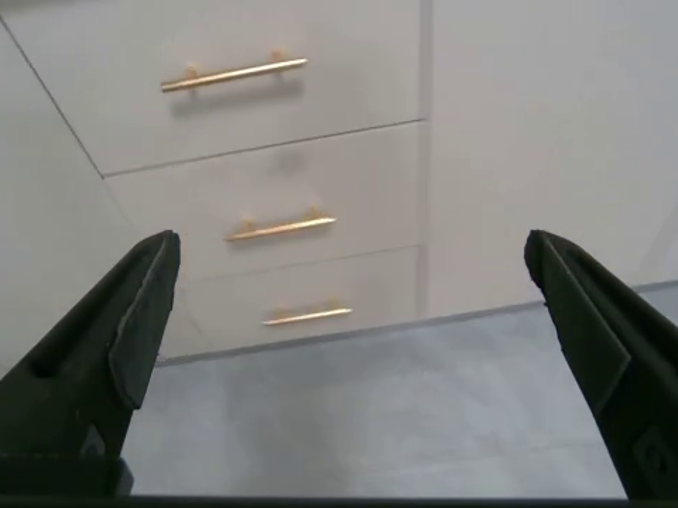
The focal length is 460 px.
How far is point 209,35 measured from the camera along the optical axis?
0.451 m

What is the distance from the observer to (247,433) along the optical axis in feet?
3.009

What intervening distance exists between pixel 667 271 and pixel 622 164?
37.3 centimetres

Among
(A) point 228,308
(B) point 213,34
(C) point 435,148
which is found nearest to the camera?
(B) point 213,34

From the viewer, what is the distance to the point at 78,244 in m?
0.645

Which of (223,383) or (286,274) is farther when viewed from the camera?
(223,383)

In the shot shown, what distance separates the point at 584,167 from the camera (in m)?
0.667

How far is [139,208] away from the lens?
1.984ft

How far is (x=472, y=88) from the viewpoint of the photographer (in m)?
0.542

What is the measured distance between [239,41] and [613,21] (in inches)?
15.91

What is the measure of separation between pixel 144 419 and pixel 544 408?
81.5 centimetres

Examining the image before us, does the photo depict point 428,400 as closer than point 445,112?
No

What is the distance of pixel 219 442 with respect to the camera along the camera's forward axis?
3.005ft

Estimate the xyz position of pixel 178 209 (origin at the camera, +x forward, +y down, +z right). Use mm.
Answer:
(615, -60, -220)

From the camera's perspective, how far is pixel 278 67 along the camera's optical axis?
478 mm

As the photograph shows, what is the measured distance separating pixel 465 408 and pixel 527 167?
19.41 inches

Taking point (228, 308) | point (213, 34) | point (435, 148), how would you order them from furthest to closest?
1. point (228, 308)
2. point (435, 148)
3. point (213, 34)

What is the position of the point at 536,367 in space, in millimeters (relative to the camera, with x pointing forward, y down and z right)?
(932, 228, 392)

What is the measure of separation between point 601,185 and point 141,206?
0.666m

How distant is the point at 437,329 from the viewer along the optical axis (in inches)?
38.90

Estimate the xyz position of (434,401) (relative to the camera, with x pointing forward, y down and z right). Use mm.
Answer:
(914, 293, 186)

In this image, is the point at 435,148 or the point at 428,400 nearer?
the point at 435,148

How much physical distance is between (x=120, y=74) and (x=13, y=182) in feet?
0.724
